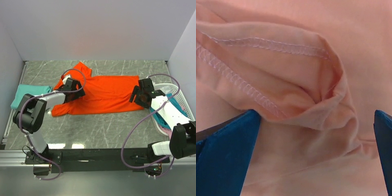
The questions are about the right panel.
### Tell me the gap between the fingertips and the shirt at [315, 99].
(a) 0.105 m (b) 0.022 m (c) 0.048 m
b

